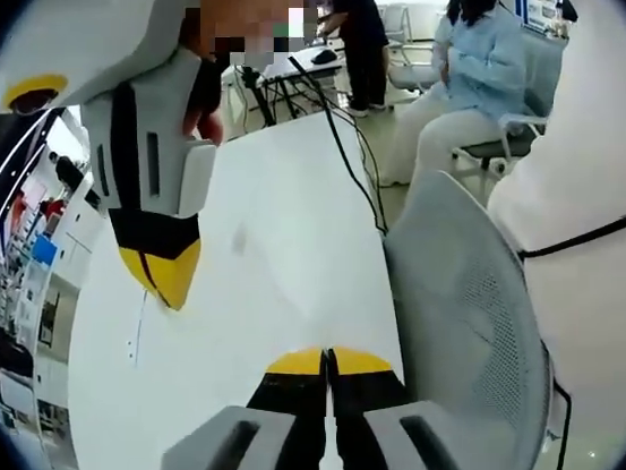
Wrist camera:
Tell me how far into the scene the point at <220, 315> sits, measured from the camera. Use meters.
About 0.401 m.

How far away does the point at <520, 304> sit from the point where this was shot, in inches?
About 6.2 in.

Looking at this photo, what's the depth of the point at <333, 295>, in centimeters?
About 36.6 cm.

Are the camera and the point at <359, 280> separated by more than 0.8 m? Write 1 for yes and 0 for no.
0

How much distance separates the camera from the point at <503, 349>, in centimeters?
About 16.8 cm.

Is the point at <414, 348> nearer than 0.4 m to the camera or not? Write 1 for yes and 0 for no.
1

